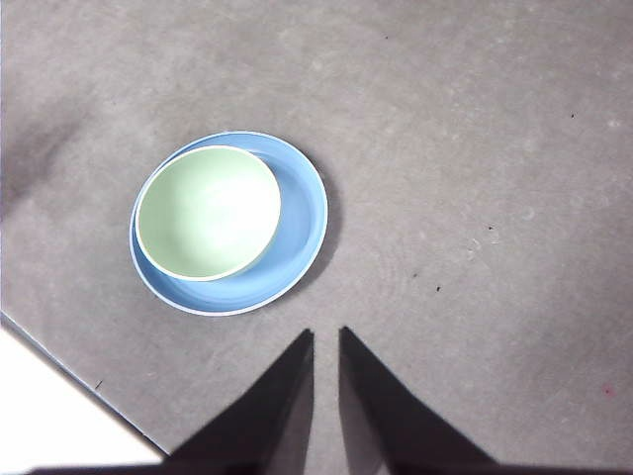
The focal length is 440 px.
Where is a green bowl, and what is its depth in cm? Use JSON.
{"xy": [210, 208], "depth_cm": 46.2}
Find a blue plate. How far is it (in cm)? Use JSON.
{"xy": [247, 291], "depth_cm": 42.8}
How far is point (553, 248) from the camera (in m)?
0.429
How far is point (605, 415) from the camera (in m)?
0.372
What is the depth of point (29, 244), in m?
0.483
